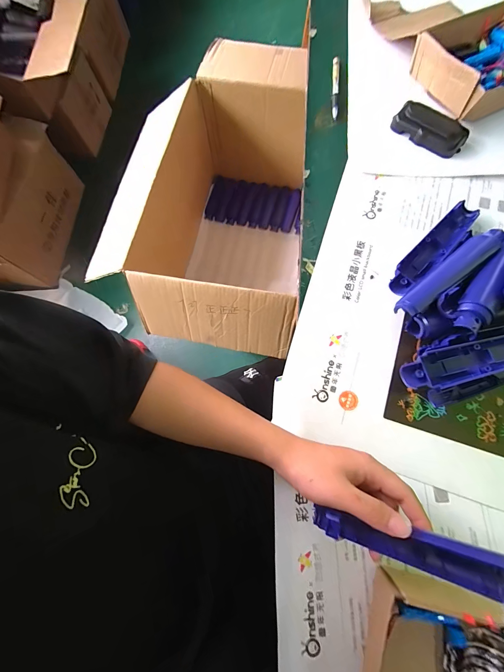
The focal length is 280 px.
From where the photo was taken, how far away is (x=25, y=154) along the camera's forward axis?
1128mm

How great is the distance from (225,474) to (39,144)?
4.886ft

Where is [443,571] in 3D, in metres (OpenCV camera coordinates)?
(0.154, 0.189, 0.227)

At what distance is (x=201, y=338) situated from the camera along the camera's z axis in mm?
648

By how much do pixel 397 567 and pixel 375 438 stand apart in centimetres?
12.7

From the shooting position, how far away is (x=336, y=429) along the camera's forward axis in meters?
0.33

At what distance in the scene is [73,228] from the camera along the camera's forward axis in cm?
128.9

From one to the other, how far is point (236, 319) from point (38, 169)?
1206mm

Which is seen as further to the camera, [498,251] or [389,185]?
[389,185]

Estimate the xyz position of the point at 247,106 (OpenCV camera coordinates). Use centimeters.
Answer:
(-1.2, -61.2, 75.5)

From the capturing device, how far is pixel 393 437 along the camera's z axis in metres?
0.33

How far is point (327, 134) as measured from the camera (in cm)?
45.5

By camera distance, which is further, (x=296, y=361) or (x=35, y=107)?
(x=35, y=107)

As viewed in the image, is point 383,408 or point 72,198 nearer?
point 383,408

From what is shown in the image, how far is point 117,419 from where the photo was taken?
1.026ft

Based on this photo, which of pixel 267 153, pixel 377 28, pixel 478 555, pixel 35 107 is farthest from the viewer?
pixel 35 107

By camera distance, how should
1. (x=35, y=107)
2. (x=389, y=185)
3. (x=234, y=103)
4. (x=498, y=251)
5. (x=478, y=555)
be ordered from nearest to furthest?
(x=478, y=555), (x=498, y=251), (x=389, y=185), (x=234, y=103), (x=35, y=107)

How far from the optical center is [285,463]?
0.906 ft

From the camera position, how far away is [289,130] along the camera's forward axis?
0.82 m

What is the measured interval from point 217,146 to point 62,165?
78.3 cm

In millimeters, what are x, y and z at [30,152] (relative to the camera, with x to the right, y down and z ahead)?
(-888, -735, 1132)

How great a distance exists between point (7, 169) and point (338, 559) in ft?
5.26

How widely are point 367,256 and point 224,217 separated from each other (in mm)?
663
